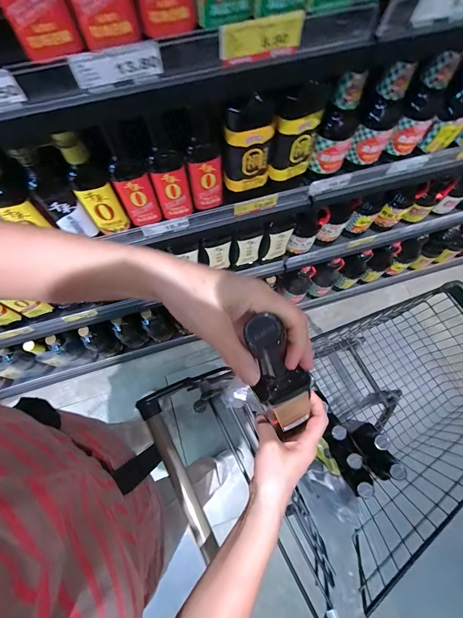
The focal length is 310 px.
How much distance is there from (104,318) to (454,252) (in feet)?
4.230

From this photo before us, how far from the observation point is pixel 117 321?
3.259 ft

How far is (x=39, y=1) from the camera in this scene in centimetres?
28.0

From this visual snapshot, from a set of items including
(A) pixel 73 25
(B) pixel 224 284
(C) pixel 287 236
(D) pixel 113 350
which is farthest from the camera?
(D) pixel 113 350

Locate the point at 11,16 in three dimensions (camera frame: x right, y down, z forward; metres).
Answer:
(-0.202, -0.268, 0.283)

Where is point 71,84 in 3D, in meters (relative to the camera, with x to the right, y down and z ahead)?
(-0.172, -0.242, 0.332)

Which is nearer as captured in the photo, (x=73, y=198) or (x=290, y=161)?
(x=73, y=198)

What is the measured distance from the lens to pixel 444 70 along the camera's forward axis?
1.659 ft

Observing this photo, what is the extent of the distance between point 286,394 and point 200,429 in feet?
3.206

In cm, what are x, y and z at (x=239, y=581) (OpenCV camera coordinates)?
(0.8, 28.1, 31.8)

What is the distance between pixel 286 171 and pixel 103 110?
0.354 meters

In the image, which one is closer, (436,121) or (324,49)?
(324,49)

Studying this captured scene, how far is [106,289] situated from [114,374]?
1.116 metres

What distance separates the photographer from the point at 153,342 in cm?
115.5

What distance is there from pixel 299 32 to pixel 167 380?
1162 millimetres

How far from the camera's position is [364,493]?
2.068ft

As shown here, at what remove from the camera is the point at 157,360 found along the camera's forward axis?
129.9 cm

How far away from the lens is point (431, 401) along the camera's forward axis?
85.6cm

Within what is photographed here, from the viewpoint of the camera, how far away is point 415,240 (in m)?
1.096

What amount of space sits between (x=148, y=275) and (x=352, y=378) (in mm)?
825

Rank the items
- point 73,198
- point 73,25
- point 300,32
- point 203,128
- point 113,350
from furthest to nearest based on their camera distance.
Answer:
point 113,350 > point 73,198 > point 203,128 > point 300,32 > point 73,25

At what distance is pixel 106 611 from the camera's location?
215 mm

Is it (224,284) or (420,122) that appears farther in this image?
(420,122)
